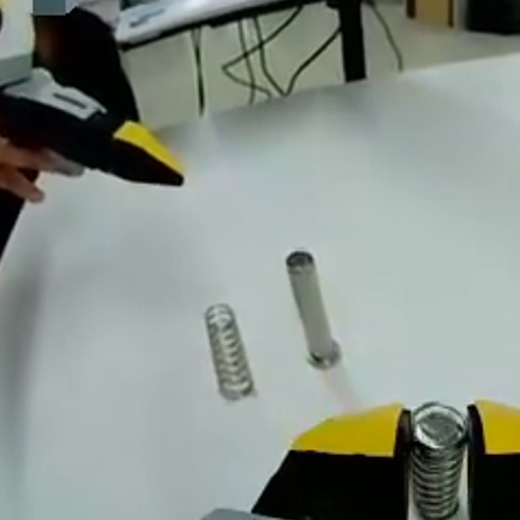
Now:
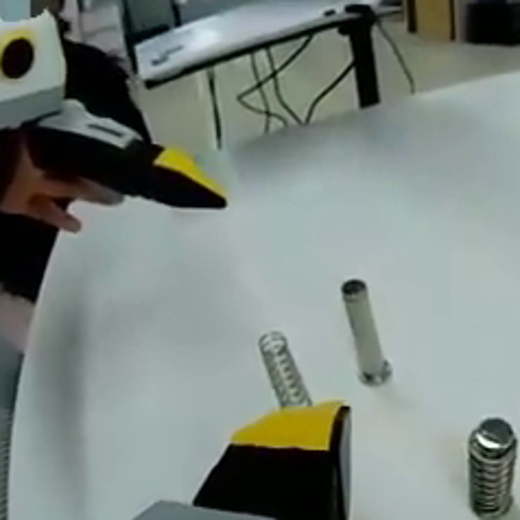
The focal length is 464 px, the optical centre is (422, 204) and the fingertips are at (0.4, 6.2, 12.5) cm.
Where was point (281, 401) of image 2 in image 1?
[220, 379]
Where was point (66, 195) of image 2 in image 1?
[30, 165]
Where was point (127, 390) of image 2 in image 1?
[75, 358]
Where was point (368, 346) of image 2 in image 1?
[315, 324]
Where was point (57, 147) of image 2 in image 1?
[21, 116]
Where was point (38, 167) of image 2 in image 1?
[2, 135]
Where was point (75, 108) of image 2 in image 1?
[42, 76]
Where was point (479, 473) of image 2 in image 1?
[420, 471]
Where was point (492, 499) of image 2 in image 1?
[440, 501]
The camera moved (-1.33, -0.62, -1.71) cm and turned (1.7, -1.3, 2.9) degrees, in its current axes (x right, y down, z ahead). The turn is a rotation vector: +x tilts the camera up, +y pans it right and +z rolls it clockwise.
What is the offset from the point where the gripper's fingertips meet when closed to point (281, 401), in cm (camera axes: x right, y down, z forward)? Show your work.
Same point in image 1: (220, 379)
Lens distortion: too large to triangulate
Estimated depth ≈ 20.3 cm
Right of the camera ≈ -6.8 cm
Down from the camera ≈ 9.5 cm
From the fingertips = (right, down, depth) - fingertips = (-6.8, 9.5, 20.3) - (0.4, 6.2, 12.5) = (-7.2, 3.3, 7.8) cm
Between the fingers? no
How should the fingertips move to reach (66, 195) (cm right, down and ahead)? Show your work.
Same point in image 1: (30, 165)
Lens distortion: too large to triangulate
Estimated depth ≈ 22.3 cm
Right of the camera ≈ -21.8 cm
Down from the camera ≈ -0.5 cm
From the fingertips = (right, down, depth) - fingertips = (-21.8, -0.5, 22.3) - (0.4, 6.2, 12.5) = (-22.2, -6.7, 9.8) cm
Between the fingers? no
